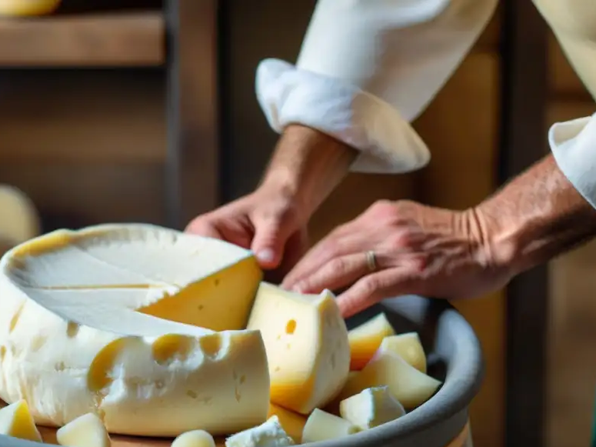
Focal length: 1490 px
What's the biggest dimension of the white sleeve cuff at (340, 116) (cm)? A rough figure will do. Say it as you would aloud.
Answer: Sixteen centimetres
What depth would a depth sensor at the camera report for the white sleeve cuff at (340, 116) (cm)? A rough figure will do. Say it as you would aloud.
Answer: One hundred twenty-two centimetres
